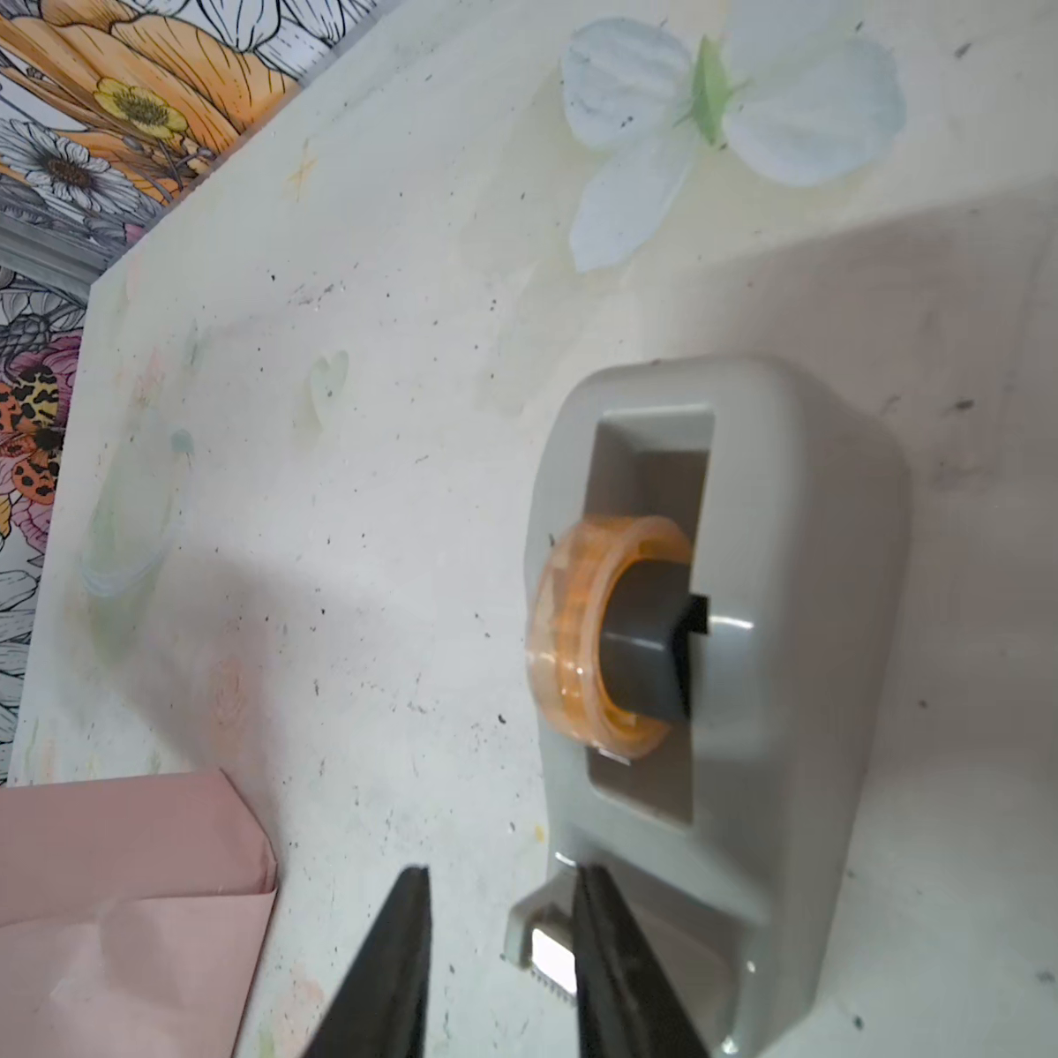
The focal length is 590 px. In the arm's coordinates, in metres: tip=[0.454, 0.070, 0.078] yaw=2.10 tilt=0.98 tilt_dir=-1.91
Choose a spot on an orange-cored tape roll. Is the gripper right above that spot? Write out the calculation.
Orange-cored tape roll: at (594, 632)
Where the gripper would land: (606, 860)
Error right in the image: about 0.017 m (measured parallel to the ground, though from here the point appears left of the landing spot)
Error up in the image: about 0.039 m
Image right, in the arm's axes = (cos(yaw), sin(yaw)) = (cos(2.10), sin(2.10)) = (-0.505, 0.863)
Image up, in the arm's axes = (-sin(yaw), cos(yaw)) = (-0.863, -0.505)
Move = error right * image right + error up * image up = 0.017 * (-0.505, 0.863) + 0.039 * (-0.863, -0.505) = (-0.042, -0.005) m
Target = tip + move = (0.454, 0.070) + (-0.042, -0.005) = (0.412, 0.065) m
Distance to move = sqrt((-0.042)^2 + (-0.005)^2) = 0.042 m
Lined up (within 0.02 m)? 0.042 >= 0.02, so no
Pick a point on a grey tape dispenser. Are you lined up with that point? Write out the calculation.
Grey tape dispenser: at (769, 642)
Where the gripper would land: (606, 860)
Error right in the image: about 0.040 m
Error up in the image: about 0.037 m
Image right, in the arm's axes = (cos(yaw), sin(yaw)) = (cos(2.10), sin(2.10)) = (-0.505, 0.863)
Image up, in the arm's axes = (-sin(yaw), cos(yaw)) = (-0.863, -0.505)
Move = error right * image right + error up * image up = 0.040 * (-0.505, 0.863) + 0.037 * (-0.863, -0.505) = (-0.052, 0.016) m
Target = tip + move = (0.454, 0.070) + (-0.052, 0.016) = (0.402, 0.086) m
Distance to move = sqrt((-0.052)^2 + 0.016^2) = 0.054 m
Lined up (within 0.02 m)? 0.054 >= 0.02, so no
